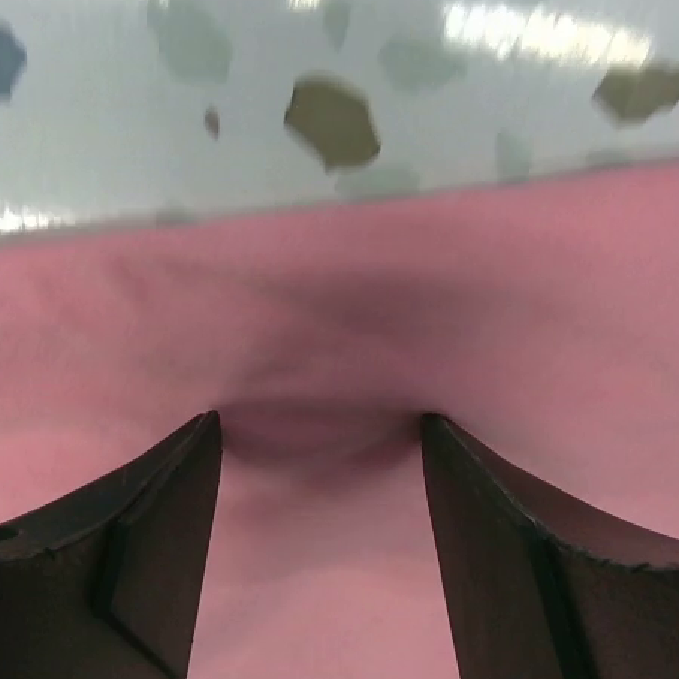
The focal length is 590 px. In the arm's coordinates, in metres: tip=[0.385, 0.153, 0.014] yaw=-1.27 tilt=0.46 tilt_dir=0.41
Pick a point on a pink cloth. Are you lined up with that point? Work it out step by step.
Pink cloth: pixel (598, 322)
Where the gripper would land: (321, 423)
Error right in the image ≈ 0.065 m
Error up in the image ≈ 0.029 m
Image right, in the arm's axes = (cos(yaw), sin(yaw)) = (cos(-1.27), sin(-1.27)) = (0.296, -0.955)
Image up, in the arm's axes = (-sin(yaw), cos(yaw)) = (0.955, 0.296)
Move = error right · image right + error up · image up = 0.065 · (0.296, -0.955) + 0.029 · (0.955, 0.296) = (0.047, -0.053) m
Goal = tip + move = (0.385, 0.153) + (0.047, -0.053) = (0.432, 0.100) m
Length of the move = √(0.047² + (-0.053)²) = 0.071 m
Lined up (within 0.02 m)? 0.071 ≥ 0.02, so no
